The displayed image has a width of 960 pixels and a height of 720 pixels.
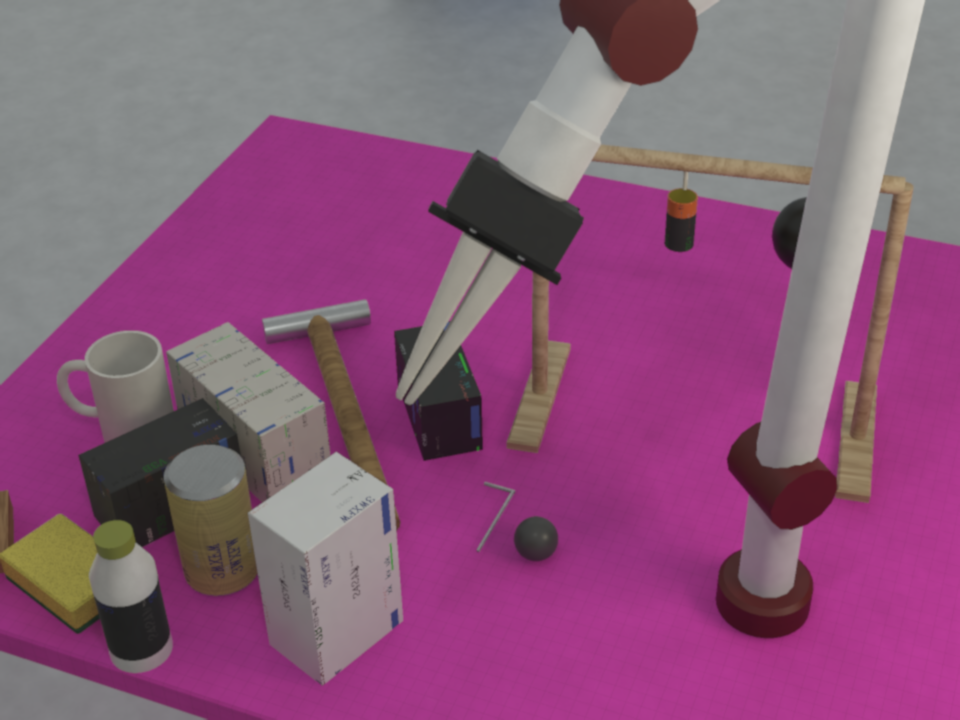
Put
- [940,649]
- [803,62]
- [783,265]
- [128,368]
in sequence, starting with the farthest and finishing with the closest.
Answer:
[803,62]
[783,265]
[128,368]
[940,649]

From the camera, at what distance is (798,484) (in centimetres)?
112.3

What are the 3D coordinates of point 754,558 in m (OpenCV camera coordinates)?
(0.221, 0.160, 1.197)

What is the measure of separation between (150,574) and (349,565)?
158 millimetres

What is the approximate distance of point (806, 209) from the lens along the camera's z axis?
3.321ft

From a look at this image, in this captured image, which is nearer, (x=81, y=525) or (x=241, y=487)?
(x=241, y=487)

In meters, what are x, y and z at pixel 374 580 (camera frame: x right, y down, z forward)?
(-0.084, 0.176, 1.191)

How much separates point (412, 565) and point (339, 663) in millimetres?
129

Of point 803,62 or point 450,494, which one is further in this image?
point 803,62

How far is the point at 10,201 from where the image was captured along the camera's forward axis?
336.3cm

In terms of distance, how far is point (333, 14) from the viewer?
4.07 metres

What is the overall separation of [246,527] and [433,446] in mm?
220

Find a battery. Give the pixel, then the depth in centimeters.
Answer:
[680,220], 127.4 centimeters

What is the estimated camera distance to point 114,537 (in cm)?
114.7

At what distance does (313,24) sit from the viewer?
402.1cm

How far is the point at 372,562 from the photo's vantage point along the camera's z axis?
1177 millimetres

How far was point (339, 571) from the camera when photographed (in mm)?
1148

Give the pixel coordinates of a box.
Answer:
(442, 403)

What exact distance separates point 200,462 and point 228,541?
2.76 inches
